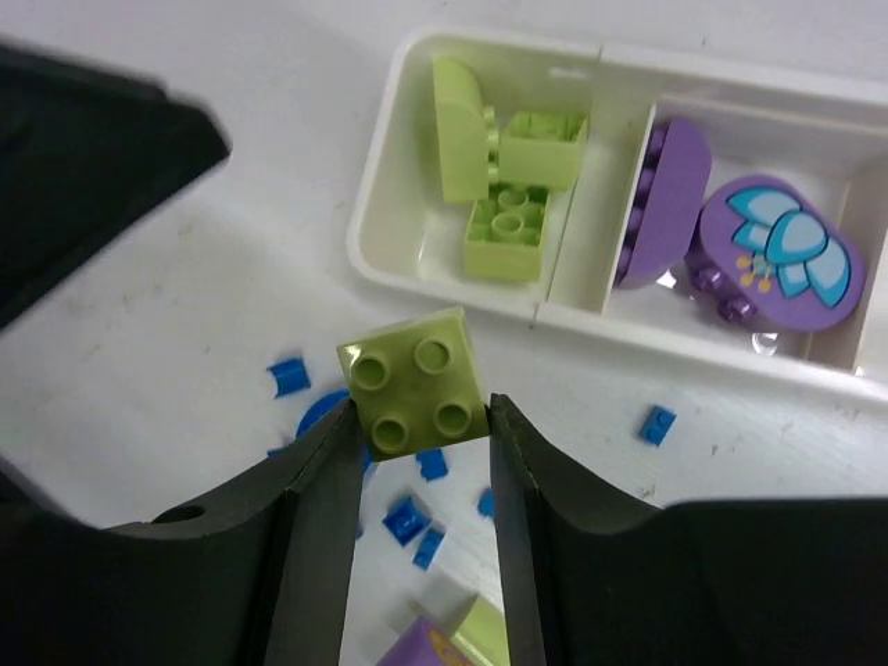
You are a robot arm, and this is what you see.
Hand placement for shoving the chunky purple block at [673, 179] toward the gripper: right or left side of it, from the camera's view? right
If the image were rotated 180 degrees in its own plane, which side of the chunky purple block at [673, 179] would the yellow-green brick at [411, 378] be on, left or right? right
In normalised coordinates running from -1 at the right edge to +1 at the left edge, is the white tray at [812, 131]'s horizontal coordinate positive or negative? negative
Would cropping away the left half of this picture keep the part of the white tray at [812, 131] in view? yes
